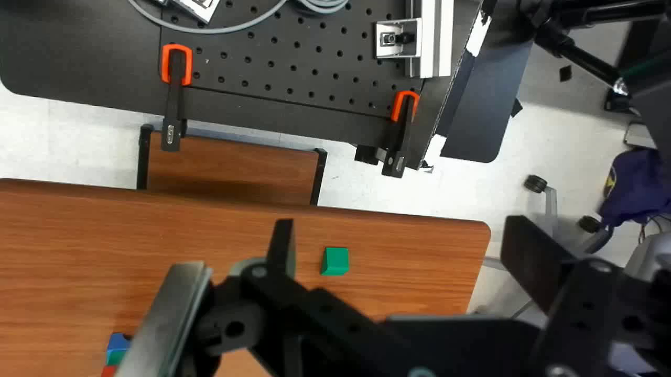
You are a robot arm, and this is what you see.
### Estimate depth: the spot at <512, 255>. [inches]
6.1 inches

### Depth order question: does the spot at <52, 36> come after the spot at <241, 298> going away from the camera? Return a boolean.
true

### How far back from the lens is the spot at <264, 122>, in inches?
16.8 inches

